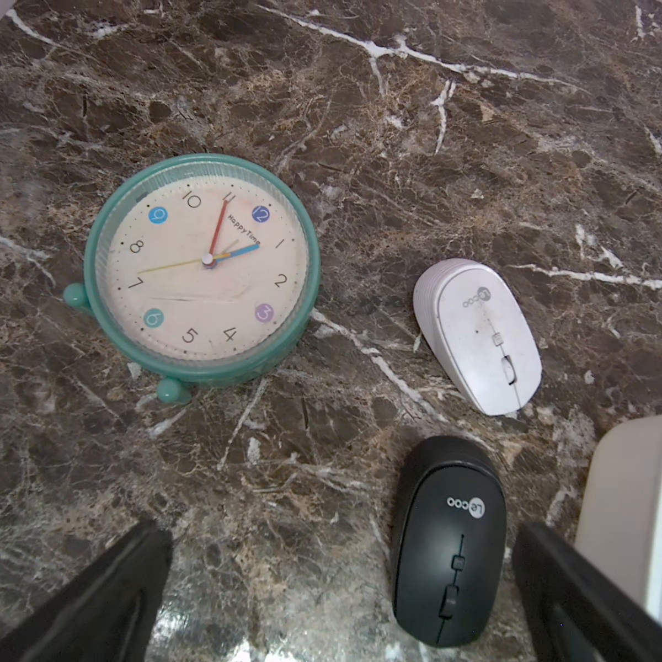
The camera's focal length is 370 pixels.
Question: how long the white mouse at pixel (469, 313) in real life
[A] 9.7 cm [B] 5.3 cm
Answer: [A]

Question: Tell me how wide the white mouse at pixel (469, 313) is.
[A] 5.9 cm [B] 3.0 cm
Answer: [A]

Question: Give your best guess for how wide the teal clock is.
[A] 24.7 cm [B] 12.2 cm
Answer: [B]

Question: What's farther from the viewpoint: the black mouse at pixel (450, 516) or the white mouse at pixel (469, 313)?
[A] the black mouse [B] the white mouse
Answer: [B]

